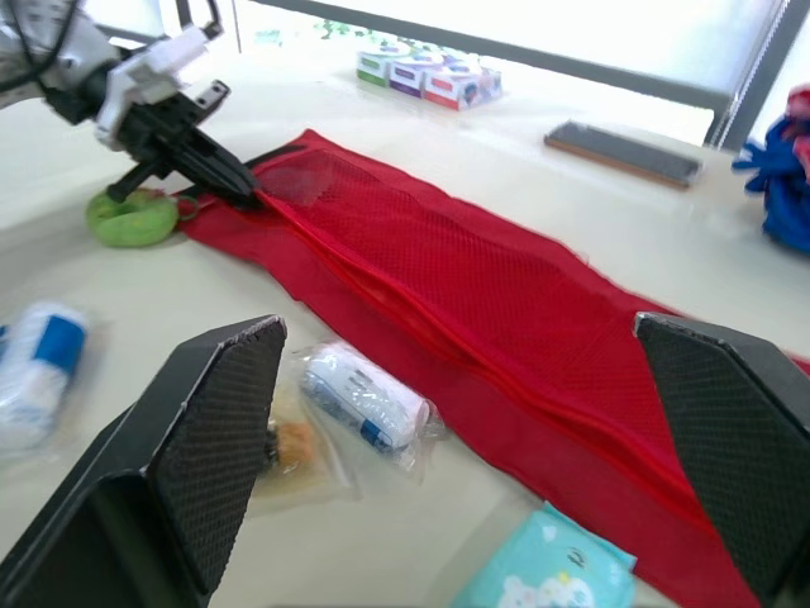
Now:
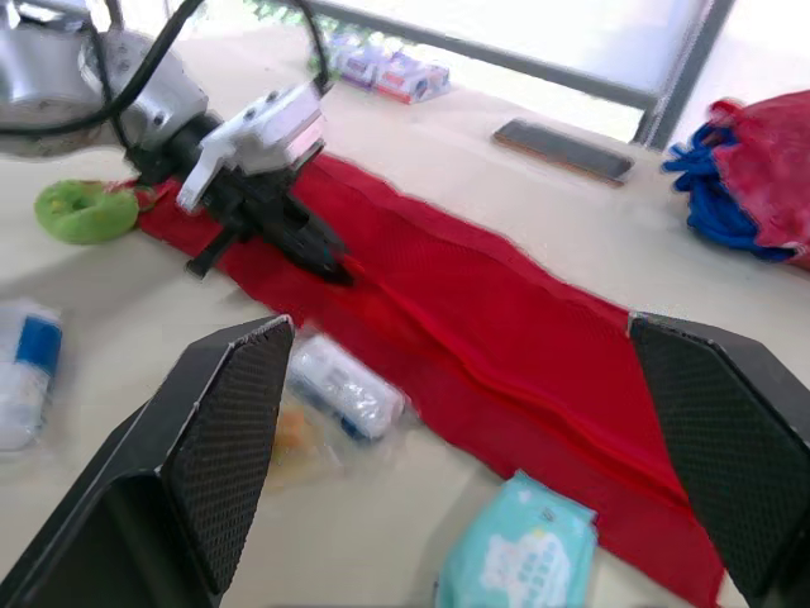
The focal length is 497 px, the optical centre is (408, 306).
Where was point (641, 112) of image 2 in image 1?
[711, 113]
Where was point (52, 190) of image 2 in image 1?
[100, 197]
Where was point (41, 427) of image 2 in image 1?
[53, 426]
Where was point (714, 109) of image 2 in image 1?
[794, 99]
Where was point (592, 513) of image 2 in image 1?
[634, 560]
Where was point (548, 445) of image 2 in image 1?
[587, 472]
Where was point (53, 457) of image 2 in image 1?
[62, 458]
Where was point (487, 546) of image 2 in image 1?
[502, 589]
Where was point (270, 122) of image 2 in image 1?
moved
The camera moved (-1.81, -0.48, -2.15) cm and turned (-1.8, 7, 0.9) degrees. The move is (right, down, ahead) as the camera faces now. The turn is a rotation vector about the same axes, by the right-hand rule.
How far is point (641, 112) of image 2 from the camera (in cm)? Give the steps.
In image 1: (711, 113)
Lens distortion: small
With the camera's turn undone = (711, 113) rotated by (1.8, -7, -0.9) degrees = (633, 104)
Parallax in x = 633 − 641 = -8 px, too small to triangulate
Estimated depth ≈ 71.0 cm
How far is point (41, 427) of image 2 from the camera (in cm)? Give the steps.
In image 1: (53, 426)
Lens distortion: small
With the camera's turn undone = (53, 426) rotated by (1.8, -7, -0.9) degrees = (-43, 428)
Parallax in x = -43 − 41 = -84 px
Pixels from centre = -43 − 408 = -451 px
Depth = (focal length × move right − pixels from centre × move ahead) ÷ parallax = (497 × (-1.81) − (-451) × (-2.15)) ÷ (-84) = (-899.57 − 969.65) ÷ (-84) = -1869.22 ÷ (-84) = 22.3 cm
